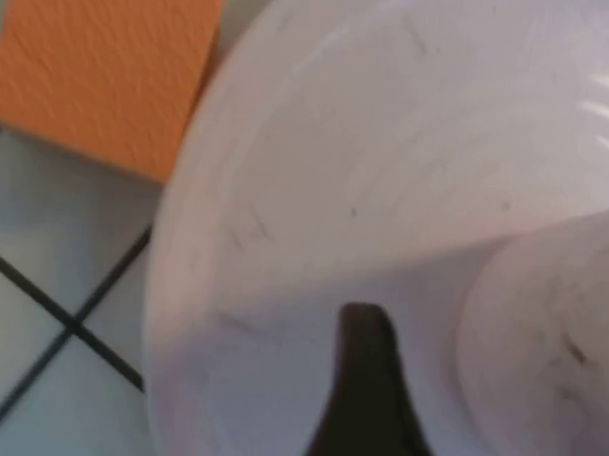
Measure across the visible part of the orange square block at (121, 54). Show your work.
Real size: about 4.0 cm
Edge pixels: (6, 13), (201, 82)
Size in the image = sqrt((201 - 6)^2 + (82 - 13)^2) = 207 px
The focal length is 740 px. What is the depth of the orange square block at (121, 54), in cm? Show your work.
Distance = focal length * real size / size in the image = 740 * 4.0 / 207 = 14.3 cm
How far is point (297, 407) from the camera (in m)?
0.18
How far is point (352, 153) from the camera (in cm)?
19.0
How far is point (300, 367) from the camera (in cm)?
18.4
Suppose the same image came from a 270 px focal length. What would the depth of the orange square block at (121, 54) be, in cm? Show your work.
Distance = focal length * real size / size in the image = 270 * 4.0 / 207 = 5.2 cm
